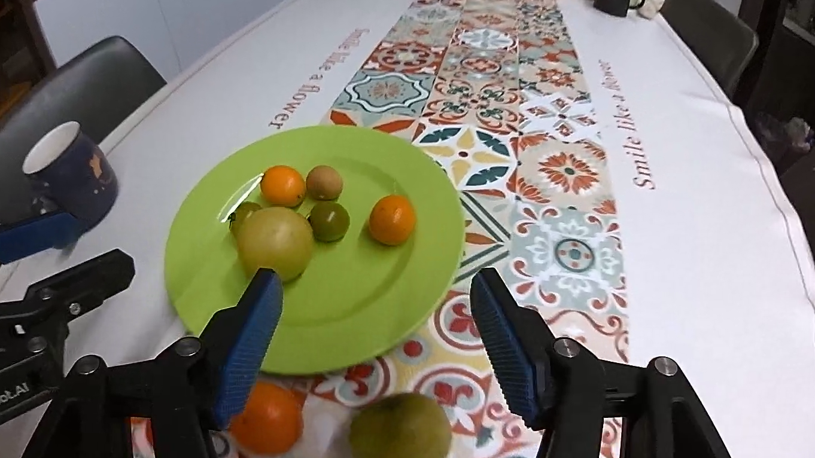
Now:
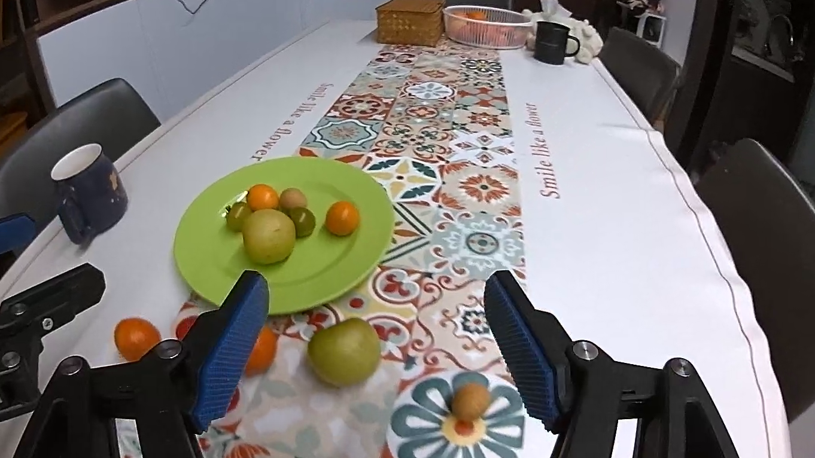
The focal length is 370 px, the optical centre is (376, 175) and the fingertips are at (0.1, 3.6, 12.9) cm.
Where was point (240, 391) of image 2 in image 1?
out of view
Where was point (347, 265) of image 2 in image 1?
[402, 292]
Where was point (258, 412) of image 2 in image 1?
out of view
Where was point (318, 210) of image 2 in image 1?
[354, 205]
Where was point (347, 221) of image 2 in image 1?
[400, 225]
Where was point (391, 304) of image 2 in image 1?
[460, 349]
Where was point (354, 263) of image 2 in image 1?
[412, 291]
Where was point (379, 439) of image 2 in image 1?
out of view
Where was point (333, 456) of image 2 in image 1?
out of view
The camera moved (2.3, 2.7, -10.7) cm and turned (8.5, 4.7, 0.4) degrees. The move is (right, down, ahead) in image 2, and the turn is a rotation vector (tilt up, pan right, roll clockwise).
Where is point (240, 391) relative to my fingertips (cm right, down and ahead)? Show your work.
Same point in image 1: out of view, so can't triangulate
Depth ≈ 22.4 cm
Right of the camera ≈ -10.0 cm
Down from the camera ≈ 15.9 cm
From the fingertips = (right, down, depth) − fingertips = (-10.0, 15.9, 22.4) − (0.1, 3.6, 12.9) = (-10.1, 12.3, 9.5) cm
Would closing now pinch that exact spot? no
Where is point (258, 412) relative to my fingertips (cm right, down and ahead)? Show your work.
Same point in image 1: out of view, so can't triangulate
Depth ≈ 21.2 cm
Right of the camera ≈ -8.3 cm
Down from the camera ≈ 16.7 cm
From the fingertips = (right, down, depth) − fingertips = (-8.3, 16.7, 21.2) − (0.1, 3.6, 12.9) = (-8.4, 13.1, 8.3) cm
Would closing now pinch that exact spot? no
